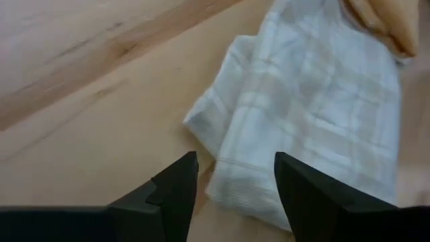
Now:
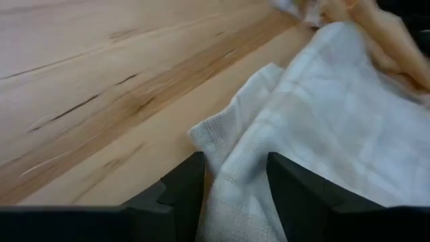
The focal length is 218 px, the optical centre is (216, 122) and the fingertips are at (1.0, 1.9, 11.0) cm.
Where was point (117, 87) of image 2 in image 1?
[109, 31]
